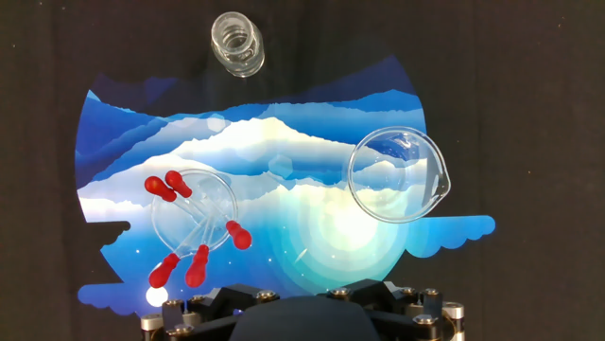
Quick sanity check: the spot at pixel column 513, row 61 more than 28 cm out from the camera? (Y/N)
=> Y
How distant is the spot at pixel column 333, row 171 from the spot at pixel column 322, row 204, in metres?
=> Roughly 0.035 m.
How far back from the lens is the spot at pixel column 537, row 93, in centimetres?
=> Depth: 44.7 cm.
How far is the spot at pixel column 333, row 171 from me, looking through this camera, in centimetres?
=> Close to 44.5 cm.
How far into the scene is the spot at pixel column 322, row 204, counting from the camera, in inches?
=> Roughly 17.6 in.
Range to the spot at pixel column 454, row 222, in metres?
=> Depth: 0.449 m.
